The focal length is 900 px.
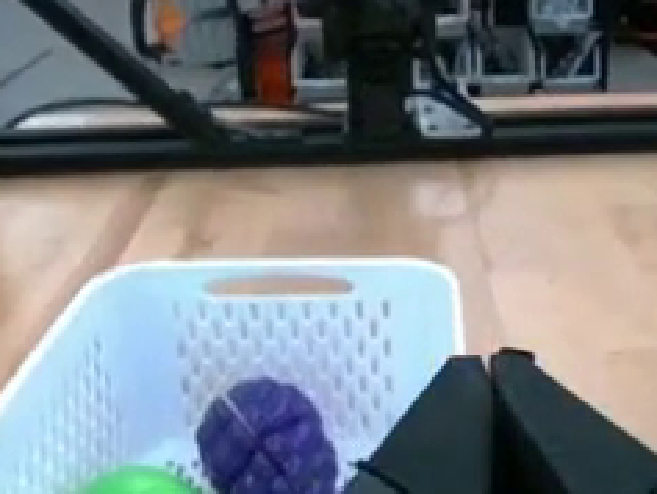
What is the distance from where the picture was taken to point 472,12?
2248 mm

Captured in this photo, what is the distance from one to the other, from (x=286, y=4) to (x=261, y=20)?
0.018 m

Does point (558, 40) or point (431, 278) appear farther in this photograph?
point (558, 40)

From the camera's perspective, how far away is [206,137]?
74.6 cm

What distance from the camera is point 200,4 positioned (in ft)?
8.876

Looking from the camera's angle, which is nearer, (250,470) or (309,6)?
(250,470)

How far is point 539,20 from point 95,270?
1.843 metres

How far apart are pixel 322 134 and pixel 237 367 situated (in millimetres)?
390

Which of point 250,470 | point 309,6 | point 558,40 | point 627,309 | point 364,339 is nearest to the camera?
point 250,470

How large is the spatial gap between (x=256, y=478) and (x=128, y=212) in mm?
371

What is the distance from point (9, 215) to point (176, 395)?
33.9cm

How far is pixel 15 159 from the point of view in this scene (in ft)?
2.450

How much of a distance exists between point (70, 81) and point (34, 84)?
13.5 centimetres

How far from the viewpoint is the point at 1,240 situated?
63.1cm

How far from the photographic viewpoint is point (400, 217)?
631mm

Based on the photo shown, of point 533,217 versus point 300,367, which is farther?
point 533,217

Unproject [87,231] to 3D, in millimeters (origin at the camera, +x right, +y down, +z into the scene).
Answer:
(-167, -11, 639)

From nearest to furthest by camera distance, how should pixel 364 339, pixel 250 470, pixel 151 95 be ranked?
pixel 250 470, pixel 364 339, pixel 151 95

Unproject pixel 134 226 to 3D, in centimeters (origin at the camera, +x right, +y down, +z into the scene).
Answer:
(-13.5, -1.5, 64.0)

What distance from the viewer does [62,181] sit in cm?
73.1

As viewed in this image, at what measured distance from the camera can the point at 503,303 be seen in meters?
0.507

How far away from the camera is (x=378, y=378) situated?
0.379 metres

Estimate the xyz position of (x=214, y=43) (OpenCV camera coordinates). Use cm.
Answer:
(-34.1, -62.2, 275.1)
